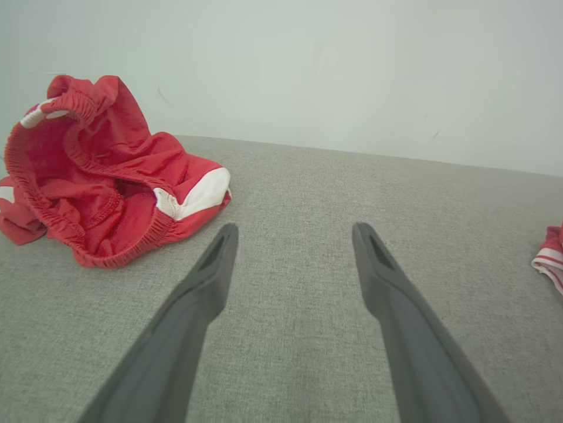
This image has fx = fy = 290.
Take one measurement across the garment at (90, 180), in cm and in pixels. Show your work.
True size ≈ 13.4 cm
Edge pixels: (20, 121), (165, 243)
Size in pixels = √((165 − 20)² + (243 − 121)²) = 189 px
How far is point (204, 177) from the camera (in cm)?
27.9
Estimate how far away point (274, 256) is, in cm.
24.1
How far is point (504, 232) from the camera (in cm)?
28.9
